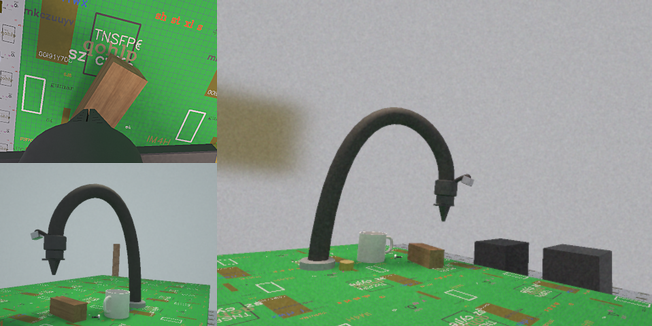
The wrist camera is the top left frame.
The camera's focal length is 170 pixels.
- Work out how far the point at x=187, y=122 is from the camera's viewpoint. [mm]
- The point at x=187, y=122 sits about 307 mm away.
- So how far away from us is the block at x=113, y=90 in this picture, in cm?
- Looks like 21.9 cm.
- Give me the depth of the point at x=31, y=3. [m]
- The point at x=31, y=3 sits about 0.223 m away.
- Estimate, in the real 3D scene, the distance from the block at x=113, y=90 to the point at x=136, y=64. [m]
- My estimate is 0.070 m.
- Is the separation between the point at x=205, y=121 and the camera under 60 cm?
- yes
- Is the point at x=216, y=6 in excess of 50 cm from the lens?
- no
